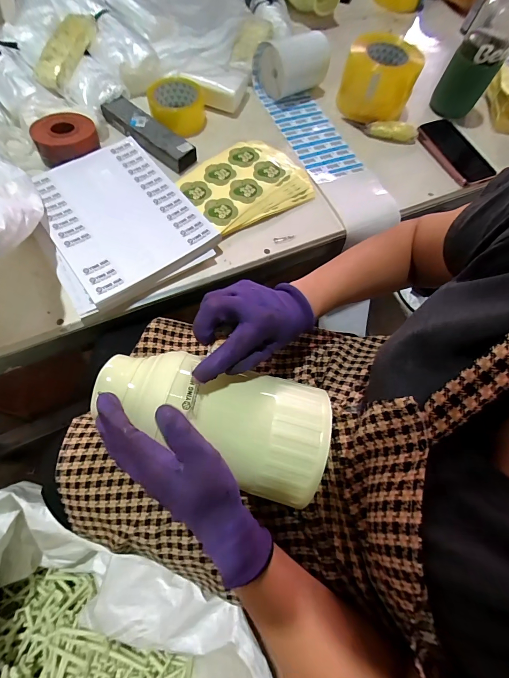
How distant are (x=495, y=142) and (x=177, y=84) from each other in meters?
0.634

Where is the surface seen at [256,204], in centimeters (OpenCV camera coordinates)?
(0.1, -21.7, 51.2)

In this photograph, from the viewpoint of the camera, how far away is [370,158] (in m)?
0.598

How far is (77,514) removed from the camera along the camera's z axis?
0.360 meters

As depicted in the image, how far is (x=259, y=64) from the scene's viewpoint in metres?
0.617

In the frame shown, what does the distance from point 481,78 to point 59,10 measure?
0.825 metres

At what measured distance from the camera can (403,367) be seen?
285mm

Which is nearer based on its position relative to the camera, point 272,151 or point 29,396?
point 272,151

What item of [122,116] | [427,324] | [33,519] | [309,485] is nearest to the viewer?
[427,324]

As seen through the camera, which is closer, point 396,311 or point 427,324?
point 427,324

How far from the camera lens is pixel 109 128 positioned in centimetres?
57.5

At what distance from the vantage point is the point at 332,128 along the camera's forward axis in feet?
2.066

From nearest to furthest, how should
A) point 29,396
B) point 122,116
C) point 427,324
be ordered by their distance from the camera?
1. point 427,324
2. point 122,116
3. point 29,396

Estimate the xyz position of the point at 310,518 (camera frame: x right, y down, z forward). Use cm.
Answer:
(5.9, 19.5, 35.5)

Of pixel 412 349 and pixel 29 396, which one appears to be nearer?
pixel 412 349

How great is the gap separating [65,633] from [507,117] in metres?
1.297

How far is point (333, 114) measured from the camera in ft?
2.126

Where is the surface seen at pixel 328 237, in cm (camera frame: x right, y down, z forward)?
(12.0, -16.8, 53.1)

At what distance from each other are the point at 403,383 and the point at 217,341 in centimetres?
17.8

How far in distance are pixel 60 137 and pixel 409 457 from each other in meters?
0.631

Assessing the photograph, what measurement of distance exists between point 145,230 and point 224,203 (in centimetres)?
13.4

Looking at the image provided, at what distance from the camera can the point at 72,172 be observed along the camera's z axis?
48.5cm

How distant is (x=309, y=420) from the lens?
332mm
